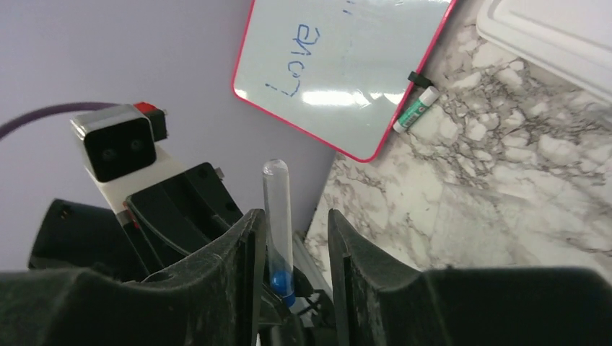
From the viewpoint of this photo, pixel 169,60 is 54.1 cm away.
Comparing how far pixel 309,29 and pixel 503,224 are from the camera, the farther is pixel 309,29.
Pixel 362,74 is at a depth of 48.3 cm.
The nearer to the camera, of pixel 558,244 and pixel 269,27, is pixel 558,244.
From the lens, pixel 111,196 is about 21.1 cm away.
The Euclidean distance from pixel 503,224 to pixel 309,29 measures 38.7 cm.
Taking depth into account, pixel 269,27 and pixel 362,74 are 17.8 cm apart.
